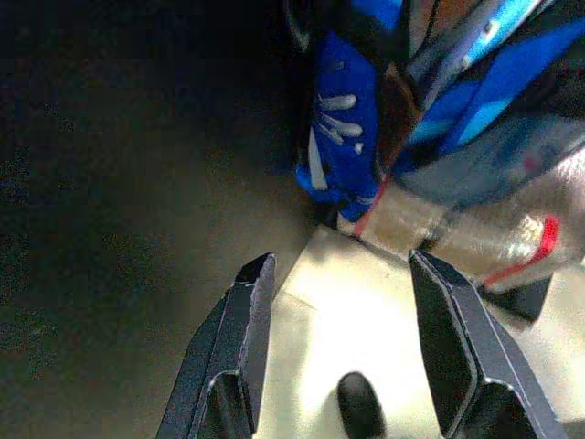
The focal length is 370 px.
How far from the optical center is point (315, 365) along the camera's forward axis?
658mm

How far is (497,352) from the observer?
0.069 meters

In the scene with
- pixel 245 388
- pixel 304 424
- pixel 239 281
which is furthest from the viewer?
pixel 304 424

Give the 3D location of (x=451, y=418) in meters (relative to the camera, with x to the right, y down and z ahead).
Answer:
(0.033, 0.042, 0.078)

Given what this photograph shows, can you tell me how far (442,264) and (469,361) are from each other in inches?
1.27

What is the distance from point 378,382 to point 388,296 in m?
0.153

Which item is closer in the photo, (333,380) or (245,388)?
(245,388)

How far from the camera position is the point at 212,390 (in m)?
0.067

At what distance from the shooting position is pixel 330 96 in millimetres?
266

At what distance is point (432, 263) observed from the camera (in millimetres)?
99

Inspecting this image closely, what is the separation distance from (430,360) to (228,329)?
0.051m

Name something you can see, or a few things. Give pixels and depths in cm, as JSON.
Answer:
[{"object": "pale beige floor tile", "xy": [365, 338], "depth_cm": 67.7}, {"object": "blue-and-white printed bag", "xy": [343, 137], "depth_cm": 28.8}]

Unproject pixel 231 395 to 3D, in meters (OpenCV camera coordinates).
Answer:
(-0.012, 0.032, 0.069)

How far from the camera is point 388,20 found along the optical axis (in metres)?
0.178

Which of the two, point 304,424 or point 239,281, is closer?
point 239,281

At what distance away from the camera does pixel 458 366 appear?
0.075 m

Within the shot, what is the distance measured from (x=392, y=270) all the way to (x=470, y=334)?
0.669m

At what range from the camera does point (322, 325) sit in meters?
0.687
